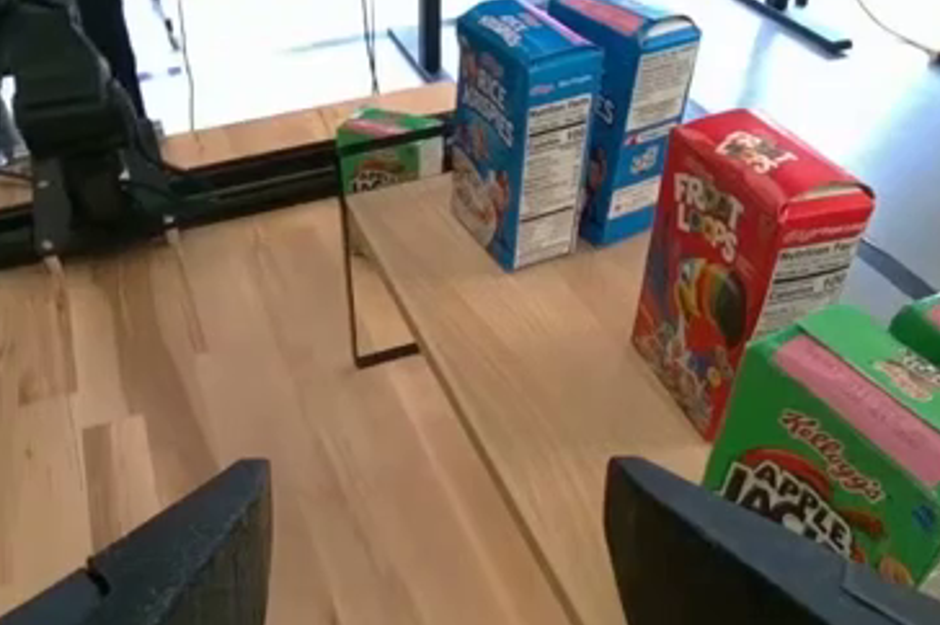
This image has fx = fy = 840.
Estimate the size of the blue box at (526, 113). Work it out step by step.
Actual size ≈ 13.2 cm
Endpoints: (522, 265), (530, 7)
Size in the image = √((530 − 522)² + (265 − 7)²) = 258 px
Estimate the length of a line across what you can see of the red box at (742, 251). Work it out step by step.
Actual size ≈ 12.7 cm
Endpoints: (682, 409), (787, 134)
Size in the image = √((787 − 682)² + (409 − 134)²) = 294 px
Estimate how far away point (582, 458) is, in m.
0.369
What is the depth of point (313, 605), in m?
0.486
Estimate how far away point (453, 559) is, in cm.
50.4
